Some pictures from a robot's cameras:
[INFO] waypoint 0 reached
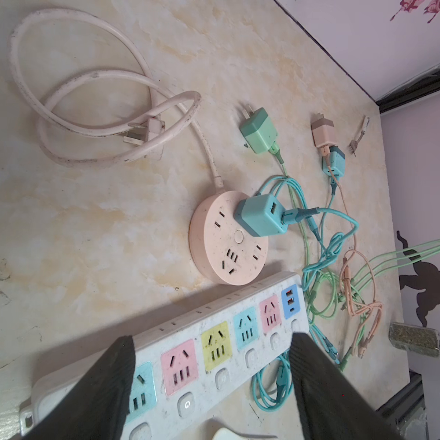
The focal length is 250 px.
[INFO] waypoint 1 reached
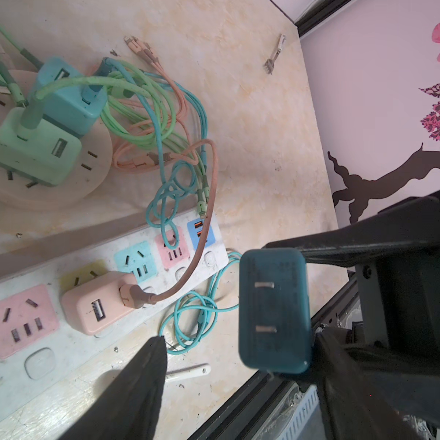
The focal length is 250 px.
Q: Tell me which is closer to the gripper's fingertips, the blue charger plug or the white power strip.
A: the blue charger plug
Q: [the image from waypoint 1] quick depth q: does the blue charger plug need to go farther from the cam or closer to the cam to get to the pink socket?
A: farther
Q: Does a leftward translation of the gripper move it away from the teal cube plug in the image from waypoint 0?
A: yes
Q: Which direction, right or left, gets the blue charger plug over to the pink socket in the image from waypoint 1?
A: left
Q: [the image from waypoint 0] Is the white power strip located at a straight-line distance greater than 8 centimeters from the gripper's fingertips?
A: yes
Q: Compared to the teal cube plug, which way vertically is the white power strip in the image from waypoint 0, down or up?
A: down
